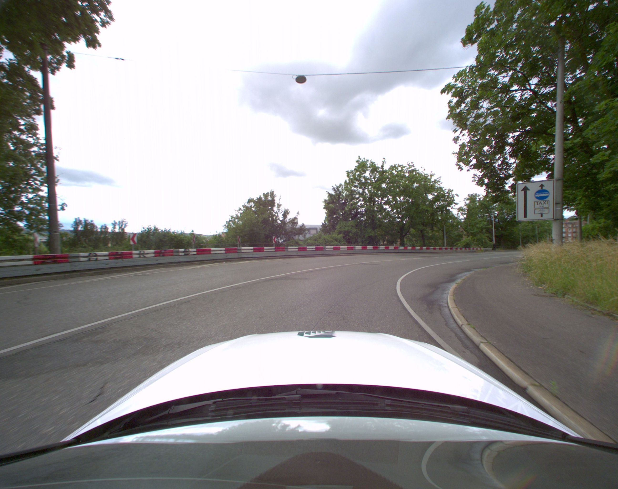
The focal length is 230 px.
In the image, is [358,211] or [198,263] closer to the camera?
[198,263]

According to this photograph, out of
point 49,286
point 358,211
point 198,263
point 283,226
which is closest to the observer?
point 49,286

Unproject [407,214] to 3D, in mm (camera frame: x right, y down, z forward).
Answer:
(13812, -4097, 33923)

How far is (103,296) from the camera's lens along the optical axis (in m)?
6.09

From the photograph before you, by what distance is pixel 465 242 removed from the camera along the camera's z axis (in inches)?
1841

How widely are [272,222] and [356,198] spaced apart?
13999mm

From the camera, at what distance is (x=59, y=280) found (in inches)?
321

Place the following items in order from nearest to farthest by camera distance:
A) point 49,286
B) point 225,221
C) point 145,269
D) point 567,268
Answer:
1. point 567,268
2. point 49,286
3. point 145,269
4. point 225,221

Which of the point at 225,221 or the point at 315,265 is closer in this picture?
the point at 315,265

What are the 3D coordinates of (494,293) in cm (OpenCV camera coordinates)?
(513, 140, 655)

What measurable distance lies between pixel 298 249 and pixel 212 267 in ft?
26.9

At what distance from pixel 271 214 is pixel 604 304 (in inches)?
764

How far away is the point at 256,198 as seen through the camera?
26712 millimetres

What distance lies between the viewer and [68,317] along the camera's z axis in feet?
14.8

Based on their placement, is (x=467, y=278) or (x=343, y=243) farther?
(x=343, y=243)

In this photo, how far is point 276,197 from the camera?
83.0 feet

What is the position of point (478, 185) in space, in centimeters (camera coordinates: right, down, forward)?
(1225, -423, 1712)

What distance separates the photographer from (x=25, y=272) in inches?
313

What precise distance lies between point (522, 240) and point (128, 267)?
10532 centimetres

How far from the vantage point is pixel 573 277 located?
216 inches

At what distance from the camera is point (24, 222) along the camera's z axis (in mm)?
14645

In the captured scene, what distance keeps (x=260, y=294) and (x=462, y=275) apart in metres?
9.59

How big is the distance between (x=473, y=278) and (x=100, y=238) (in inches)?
1055
